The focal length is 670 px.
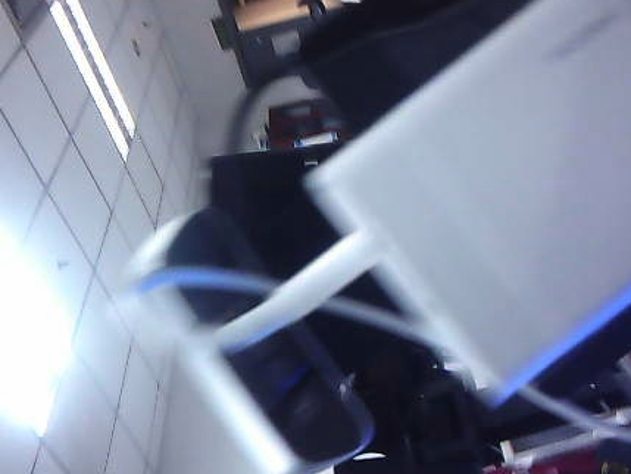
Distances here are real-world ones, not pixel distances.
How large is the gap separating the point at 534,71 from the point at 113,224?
4382mm

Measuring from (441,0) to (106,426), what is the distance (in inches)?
153.61

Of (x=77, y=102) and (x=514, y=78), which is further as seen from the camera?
(x=77, y=102)

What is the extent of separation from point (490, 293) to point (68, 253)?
3.828m

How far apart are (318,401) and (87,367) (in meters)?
3.730

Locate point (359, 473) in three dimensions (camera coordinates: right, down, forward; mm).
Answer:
(32, 170, 488)

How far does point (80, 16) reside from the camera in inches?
174.39

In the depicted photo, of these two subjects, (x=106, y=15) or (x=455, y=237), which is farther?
(x=106, y=15)

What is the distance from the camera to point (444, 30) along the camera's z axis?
0.163 m

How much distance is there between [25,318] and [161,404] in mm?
1536

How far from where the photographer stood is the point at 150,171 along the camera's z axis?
16.601ft

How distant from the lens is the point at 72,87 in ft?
13.510

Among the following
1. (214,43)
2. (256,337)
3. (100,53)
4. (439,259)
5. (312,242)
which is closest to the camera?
(439,259)

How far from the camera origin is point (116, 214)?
4352 mm

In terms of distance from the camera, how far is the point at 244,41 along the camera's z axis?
6.231 m

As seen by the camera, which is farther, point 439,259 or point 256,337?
point 256,337

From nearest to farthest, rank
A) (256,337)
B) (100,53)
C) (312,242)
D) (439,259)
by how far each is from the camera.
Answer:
1. (439,259)
2. (256,337)
3. (312,242)
4. (100,53)

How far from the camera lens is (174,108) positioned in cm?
588.7

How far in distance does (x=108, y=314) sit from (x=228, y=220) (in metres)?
3.930

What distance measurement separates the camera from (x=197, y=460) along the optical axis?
430.2 cm

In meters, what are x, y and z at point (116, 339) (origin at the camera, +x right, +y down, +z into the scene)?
(-1.187, 0.611, 4.017)

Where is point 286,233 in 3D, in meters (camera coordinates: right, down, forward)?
(-0.011, -0.001, 0.259)

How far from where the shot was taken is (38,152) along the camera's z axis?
11.712 ft
